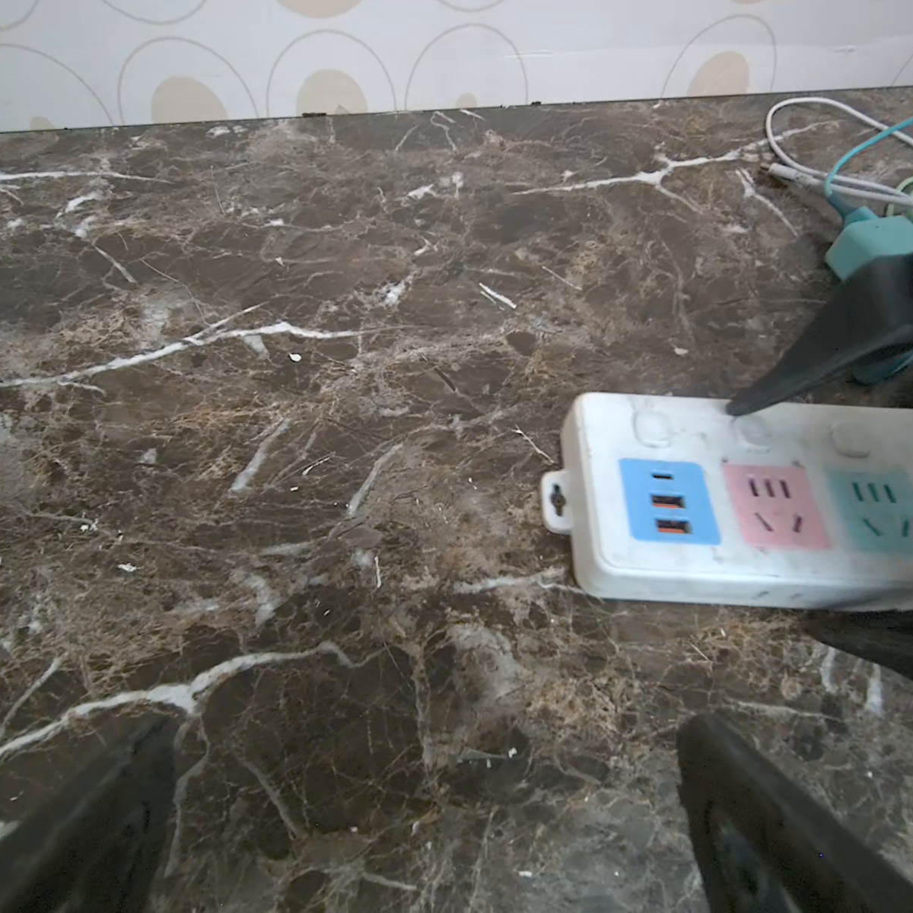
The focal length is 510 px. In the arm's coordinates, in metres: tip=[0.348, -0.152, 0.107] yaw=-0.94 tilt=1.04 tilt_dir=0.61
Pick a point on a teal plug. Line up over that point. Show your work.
Teal plug: pixel (870, 239)
Where the gripper would land: (410, 781)
Offset right in the image: about 0.258 m
Offset up in the image: about 0.243 m
Image right, in the arm's axes = (cos(yaw), sin(yaw)) = (cos(-0.94), sin(-0.94)) = (0.590, -0.808)
Image up, in the arm's axes = (-sin(yaw), cos(yaw)) = (0.808, 0.590)
Move = offset right * image right + offset up * image up = 0.258 * (0.590, -0.808) + 0.243 * (0.808, 0.590) = (0.349, -0.065) m
Target = tip + move = (0.348, -0.152) + (0.349, -0.065) = (0.697, -0.217) m
Distance to move = sqrt(0.349^2 + (-0.065)^2) = 0.355 m
Lined up already (within 0.02 m)? 0.355 >= 0.02, so no
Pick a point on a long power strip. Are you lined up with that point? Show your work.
Long power strip: pixel (793, 505)
Where the gripper would land: (410, 781)
Offset right in the image: about 0.150 m
Offset up in the image: about 0.085 m
Image right, in the arm's axes = (cos(yaw), sin(yaw)) = (cos(-0.94), sin(-0.94)) = (0.590, -0.808)
Image up, in the arm's axes = (-sin(yaw), cos(yaw)) = (0.808, 0.590)
Move = offset right * image right + offset up * image up = 0.150 * (0.590, -0.808) + 0.085 * (0.808, 0.590) = (0.157, -0.071) m
Target = tip + move = (0.348, -0.152) + (0.157, -0.071) = (0.505, -0.223) m
Distance to move = sqrt(0.157^2 + (-0.071)^2) = 0.172 m
Lined up (within 0.02 m)? 0.172 >= 0.02, so no
